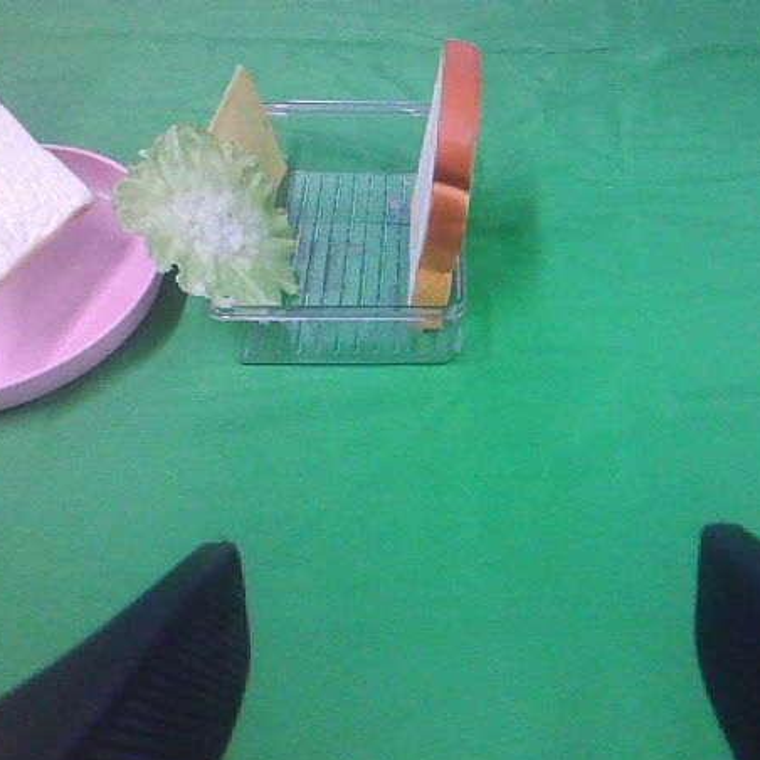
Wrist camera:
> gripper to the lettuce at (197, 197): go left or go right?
Left.
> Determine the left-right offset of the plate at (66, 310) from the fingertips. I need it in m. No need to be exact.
0.21 meters to the left.
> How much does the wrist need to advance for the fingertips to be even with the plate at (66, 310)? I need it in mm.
347 millimeters.
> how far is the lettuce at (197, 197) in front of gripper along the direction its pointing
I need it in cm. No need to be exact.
35 centimeters.
